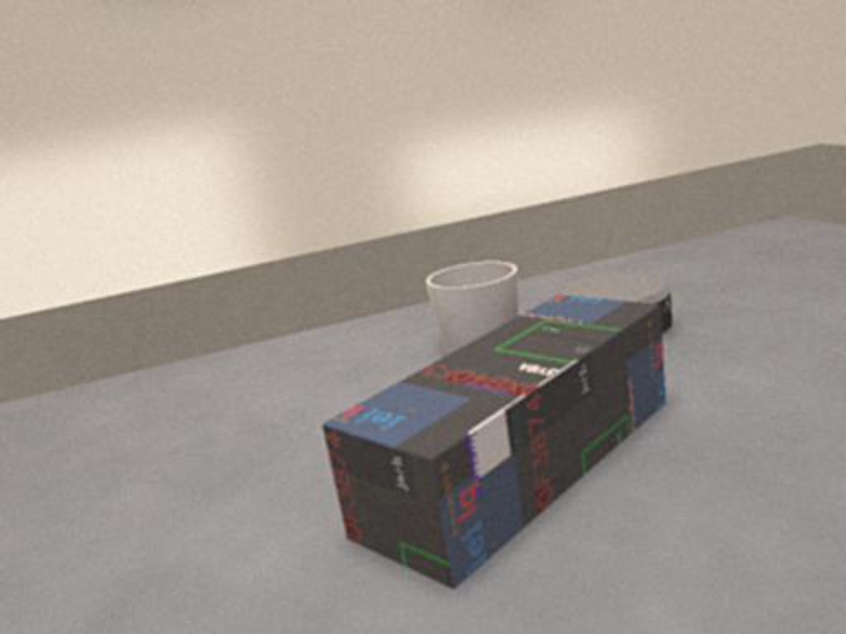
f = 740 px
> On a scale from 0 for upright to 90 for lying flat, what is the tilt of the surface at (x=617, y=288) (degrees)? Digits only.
90
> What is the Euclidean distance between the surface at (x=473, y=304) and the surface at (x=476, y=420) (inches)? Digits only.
8.7
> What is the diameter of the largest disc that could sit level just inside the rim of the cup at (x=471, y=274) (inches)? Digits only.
2.5
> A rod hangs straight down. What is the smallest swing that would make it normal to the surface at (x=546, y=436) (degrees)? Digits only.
90
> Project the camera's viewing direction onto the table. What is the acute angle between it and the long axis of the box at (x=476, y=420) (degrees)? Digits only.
46
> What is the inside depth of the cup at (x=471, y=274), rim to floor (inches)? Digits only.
2.2
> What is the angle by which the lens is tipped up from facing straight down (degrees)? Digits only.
72
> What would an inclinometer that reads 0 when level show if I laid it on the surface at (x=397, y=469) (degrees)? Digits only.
90
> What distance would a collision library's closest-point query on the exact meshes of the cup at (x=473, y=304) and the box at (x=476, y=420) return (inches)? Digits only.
2.8
